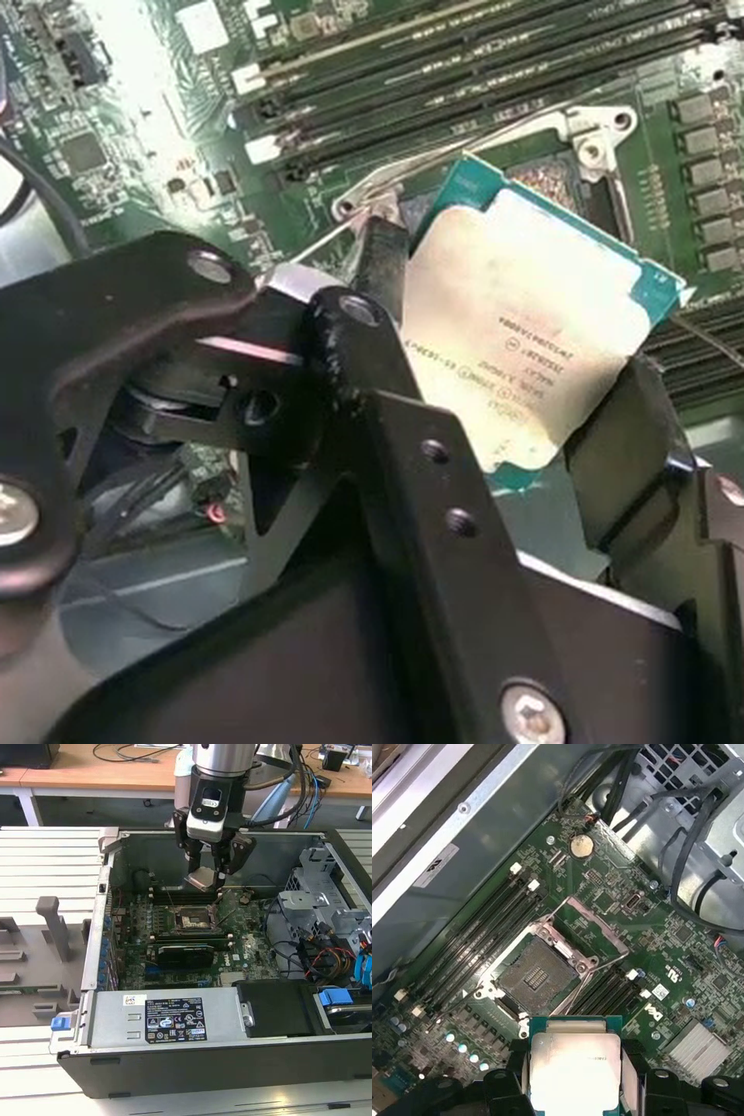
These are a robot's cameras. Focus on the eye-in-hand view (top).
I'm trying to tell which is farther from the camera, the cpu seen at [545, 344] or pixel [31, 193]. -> pixel [31, 193]
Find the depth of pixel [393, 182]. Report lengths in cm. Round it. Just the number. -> 27
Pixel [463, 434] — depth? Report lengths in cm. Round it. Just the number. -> 9
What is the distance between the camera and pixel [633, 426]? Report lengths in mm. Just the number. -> 134
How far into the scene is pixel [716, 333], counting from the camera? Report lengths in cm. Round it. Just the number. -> 28
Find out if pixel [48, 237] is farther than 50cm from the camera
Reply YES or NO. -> NO
